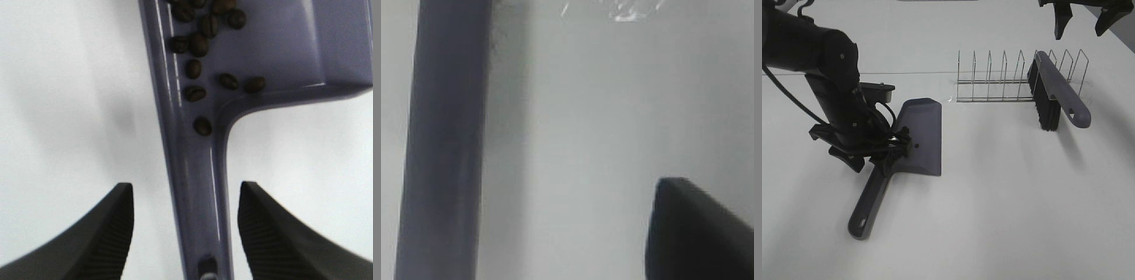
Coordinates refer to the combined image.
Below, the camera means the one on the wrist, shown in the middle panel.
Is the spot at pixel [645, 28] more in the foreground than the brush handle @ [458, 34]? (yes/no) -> No
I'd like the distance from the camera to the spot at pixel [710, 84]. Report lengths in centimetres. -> About 35 cm
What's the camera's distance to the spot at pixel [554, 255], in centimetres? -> About 34 cm
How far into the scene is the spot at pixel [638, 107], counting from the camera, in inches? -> About 14 in
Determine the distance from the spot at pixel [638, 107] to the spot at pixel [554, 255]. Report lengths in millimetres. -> About 90 mm
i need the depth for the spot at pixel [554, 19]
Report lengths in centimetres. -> About 33 cm
